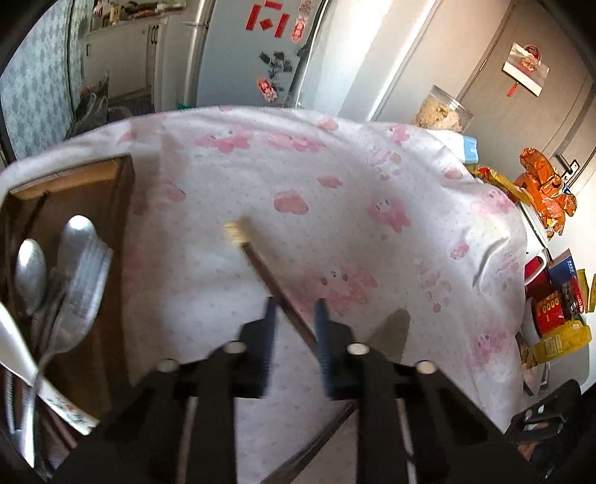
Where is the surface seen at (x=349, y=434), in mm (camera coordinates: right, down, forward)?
(35, 123, 109)

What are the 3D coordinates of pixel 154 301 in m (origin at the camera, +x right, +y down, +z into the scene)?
(-0.090, 0.035, 0.123)

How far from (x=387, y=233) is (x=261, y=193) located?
0.132 meters

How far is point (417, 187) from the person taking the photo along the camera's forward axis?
257 millimetres

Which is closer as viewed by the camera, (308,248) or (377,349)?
(377,349)

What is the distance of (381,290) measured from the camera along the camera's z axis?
18.0 cm

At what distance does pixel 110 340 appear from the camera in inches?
3.36

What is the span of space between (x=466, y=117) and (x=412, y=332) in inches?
14.96

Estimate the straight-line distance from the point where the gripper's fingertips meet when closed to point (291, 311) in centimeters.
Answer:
2.1

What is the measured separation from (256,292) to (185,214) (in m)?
0.084

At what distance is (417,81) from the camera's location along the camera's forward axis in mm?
658

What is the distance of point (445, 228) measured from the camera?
24.3 cm

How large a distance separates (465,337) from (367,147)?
0.277m

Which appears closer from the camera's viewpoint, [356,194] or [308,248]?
[308,248]

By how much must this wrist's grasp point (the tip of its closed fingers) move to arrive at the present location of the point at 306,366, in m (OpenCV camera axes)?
(0.007, 0.041, 0.000)

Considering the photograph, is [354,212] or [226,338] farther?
[354,212]

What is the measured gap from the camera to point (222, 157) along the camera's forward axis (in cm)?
21.4

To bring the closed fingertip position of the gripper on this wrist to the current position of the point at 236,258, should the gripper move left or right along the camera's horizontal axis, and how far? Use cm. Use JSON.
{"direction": "left", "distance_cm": 4.2}

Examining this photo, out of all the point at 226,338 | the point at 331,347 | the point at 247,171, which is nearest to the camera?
the point at 331,347

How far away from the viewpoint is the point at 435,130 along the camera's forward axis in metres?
0.289

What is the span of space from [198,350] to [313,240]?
0.396ft

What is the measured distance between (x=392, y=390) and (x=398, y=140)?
1.175ft

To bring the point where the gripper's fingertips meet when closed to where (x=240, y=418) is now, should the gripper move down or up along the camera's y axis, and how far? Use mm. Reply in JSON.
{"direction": "down", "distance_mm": 64}

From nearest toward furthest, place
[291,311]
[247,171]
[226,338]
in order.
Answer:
1. [226,338]
2. [291,311]
3. [247,171]

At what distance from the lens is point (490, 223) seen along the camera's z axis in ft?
0.625

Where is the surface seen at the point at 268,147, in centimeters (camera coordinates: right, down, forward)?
(-3.2, -11.3, 24.4)

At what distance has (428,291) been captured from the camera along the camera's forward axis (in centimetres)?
19.7
